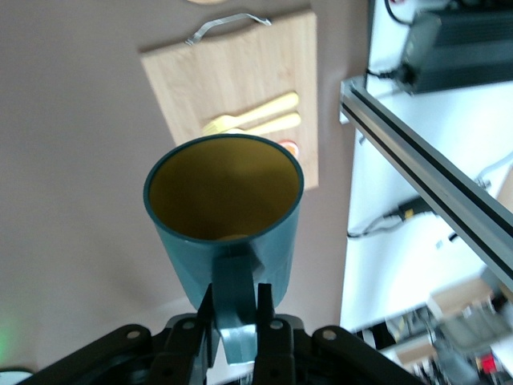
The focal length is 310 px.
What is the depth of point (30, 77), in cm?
38.2
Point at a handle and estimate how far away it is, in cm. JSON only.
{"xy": [289, 100], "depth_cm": 48.4}
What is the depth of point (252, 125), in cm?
50.1
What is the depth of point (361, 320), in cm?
136.4
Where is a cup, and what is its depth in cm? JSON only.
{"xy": [223, 194], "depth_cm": 20.0}
